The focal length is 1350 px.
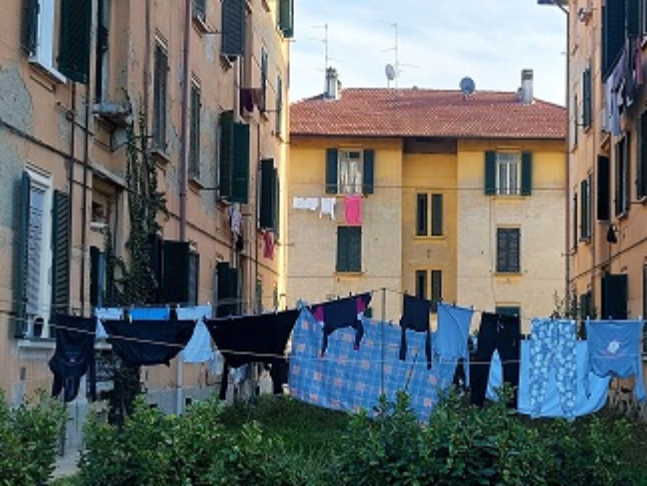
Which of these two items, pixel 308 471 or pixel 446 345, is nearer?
pixel 308 471

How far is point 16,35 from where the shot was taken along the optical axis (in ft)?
50.7

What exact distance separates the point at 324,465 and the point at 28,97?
6610mm

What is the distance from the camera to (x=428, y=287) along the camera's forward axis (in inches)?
1929

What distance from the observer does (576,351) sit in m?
14.5

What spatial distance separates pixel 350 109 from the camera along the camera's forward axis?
50.7 m

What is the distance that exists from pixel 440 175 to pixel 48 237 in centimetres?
3354

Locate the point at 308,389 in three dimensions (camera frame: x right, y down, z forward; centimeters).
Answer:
(-16, 162, 1524)

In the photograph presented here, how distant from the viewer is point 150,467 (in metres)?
10.7

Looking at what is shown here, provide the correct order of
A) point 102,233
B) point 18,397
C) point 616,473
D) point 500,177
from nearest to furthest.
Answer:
point 616,473 < point 18,397 < point 102,233 < point 500,177

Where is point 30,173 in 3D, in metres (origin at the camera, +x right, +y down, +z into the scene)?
(-3.38, -0.82, 16.05)

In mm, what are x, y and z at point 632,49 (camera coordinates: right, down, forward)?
(5763, -3620, 24836)

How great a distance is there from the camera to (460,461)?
403 inches

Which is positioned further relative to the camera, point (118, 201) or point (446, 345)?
point (118, 201)

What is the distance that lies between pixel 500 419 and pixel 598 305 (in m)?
18.8

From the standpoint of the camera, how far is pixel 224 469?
34.8 ft

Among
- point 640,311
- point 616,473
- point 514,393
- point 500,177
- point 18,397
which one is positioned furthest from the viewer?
point 500,177

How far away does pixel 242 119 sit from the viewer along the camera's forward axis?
1224 inches

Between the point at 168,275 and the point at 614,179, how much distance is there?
1113cm

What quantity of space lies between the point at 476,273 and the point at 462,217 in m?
2.07

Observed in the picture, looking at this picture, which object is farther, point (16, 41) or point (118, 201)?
point (118, 201)

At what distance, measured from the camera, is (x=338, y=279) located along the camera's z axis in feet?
159

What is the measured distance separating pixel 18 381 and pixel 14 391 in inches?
6.7
